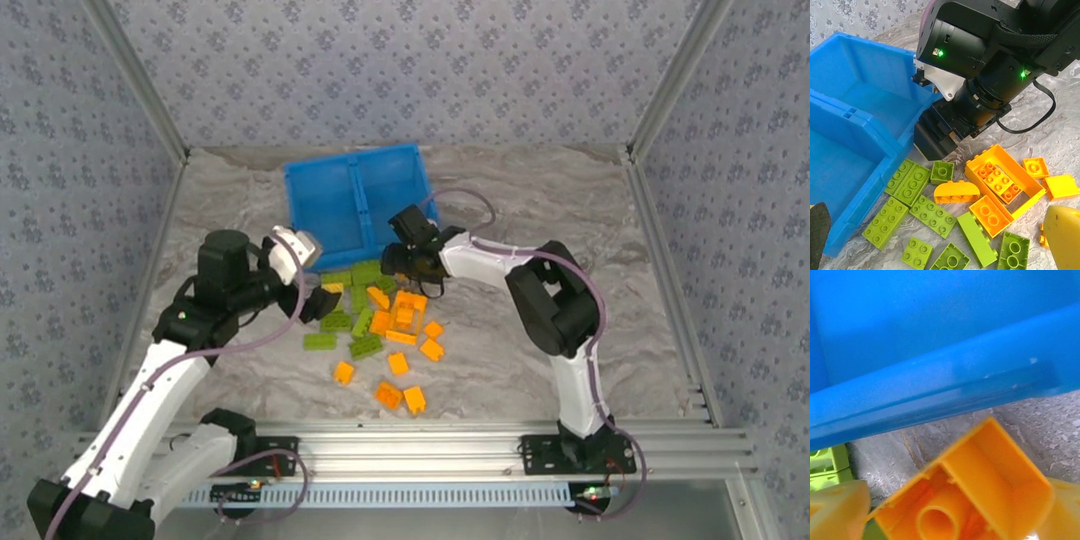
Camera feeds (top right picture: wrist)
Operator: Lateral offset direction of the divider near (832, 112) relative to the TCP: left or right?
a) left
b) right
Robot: a)
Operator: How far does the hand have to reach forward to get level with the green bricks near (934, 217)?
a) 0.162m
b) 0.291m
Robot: a)
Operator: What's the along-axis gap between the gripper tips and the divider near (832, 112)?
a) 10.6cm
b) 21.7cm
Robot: b)
